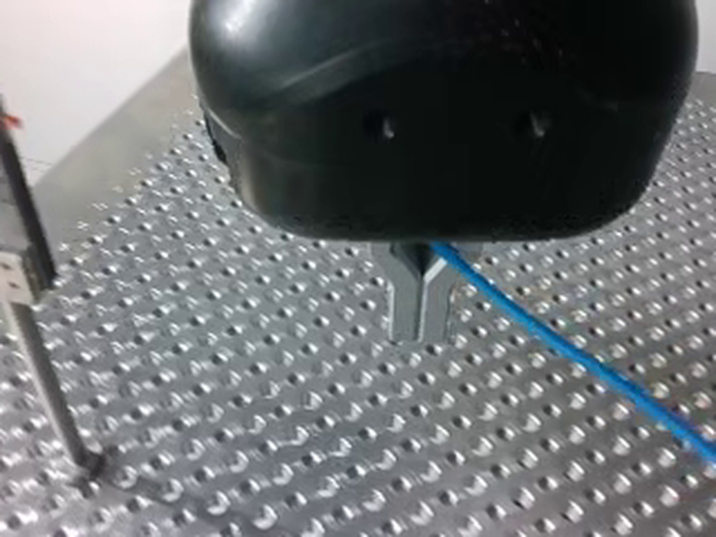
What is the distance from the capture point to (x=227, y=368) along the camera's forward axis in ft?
1.074

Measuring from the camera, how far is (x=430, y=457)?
0.976 ft

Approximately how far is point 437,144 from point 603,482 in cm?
25.5

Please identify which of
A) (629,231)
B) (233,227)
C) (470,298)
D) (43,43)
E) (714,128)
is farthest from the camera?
(43,43)

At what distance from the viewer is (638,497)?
29.0 centimetres

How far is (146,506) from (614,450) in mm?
207

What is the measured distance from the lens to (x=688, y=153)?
20.04 inches

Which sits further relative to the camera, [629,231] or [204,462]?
[629,231]

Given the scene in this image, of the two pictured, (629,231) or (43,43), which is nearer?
(629,231)

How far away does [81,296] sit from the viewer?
1.170 ft

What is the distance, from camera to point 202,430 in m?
0.300

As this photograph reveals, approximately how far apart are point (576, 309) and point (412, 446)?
0.435 ft

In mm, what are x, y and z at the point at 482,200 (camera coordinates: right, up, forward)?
(17, 9, 92)

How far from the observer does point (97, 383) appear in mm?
316

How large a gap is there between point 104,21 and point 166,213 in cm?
103.2

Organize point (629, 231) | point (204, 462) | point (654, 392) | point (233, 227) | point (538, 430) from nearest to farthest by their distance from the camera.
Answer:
point (204, 462) → point (538, 430) → point (654, 392) → point (233, 227) → point (629, 231)

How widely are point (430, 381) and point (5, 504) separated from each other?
0.190 meters

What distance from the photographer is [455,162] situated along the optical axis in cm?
8.8

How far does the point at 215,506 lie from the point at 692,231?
1.113 ft

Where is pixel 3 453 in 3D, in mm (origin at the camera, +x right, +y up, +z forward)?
(-148, -77, 285)

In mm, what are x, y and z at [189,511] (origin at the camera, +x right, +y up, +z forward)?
(-68, -97, 272)

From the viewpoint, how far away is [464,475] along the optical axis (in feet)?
0.959

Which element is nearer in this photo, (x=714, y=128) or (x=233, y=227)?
(x=233, y=227)
